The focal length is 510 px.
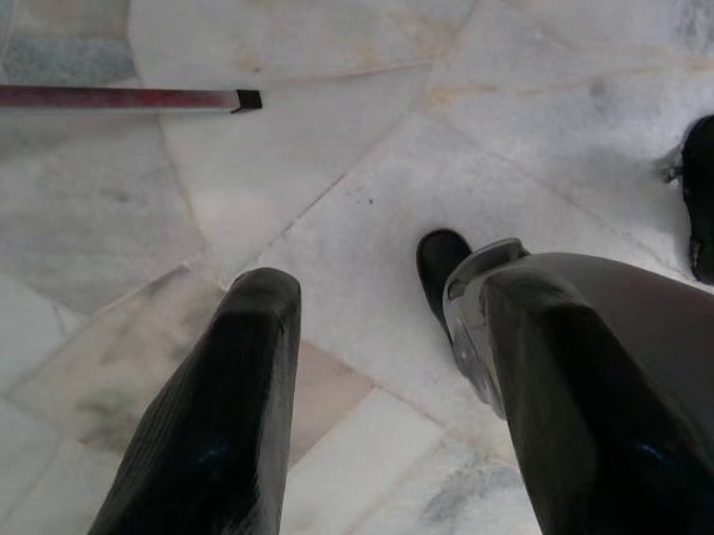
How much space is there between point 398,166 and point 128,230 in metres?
0.351

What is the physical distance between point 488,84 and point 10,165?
605 millimetres

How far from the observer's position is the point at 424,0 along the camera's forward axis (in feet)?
1.883

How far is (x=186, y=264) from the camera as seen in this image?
647mm

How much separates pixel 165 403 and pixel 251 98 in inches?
22.93

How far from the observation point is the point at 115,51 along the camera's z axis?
0.608 m

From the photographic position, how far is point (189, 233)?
639 millimetres

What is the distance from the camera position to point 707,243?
22.99 inches

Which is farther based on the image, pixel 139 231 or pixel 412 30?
pixel 139 231

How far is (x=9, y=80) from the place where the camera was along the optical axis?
62.5 cm

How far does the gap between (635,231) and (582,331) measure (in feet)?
2.023

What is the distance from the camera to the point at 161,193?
0.633 m

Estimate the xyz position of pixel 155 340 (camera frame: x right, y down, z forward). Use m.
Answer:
(-0.265, 0.097, 0.670)

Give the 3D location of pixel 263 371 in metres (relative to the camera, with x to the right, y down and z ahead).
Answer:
(-0.012, 0.013, 0.065)

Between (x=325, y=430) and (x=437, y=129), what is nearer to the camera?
(x=437, y=129)

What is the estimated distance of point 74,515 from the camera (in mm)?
737

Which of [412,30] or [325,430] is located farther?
[325,430]

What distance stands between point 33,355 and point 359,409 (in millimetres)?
451

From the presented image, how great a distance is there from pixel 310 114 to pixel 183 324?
0.314 metres

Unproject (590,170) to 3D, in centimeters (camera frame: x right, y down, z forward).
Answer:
(27.7, -11.5, 59.7)

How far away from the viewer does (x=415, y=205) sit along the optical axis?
614 millimetres
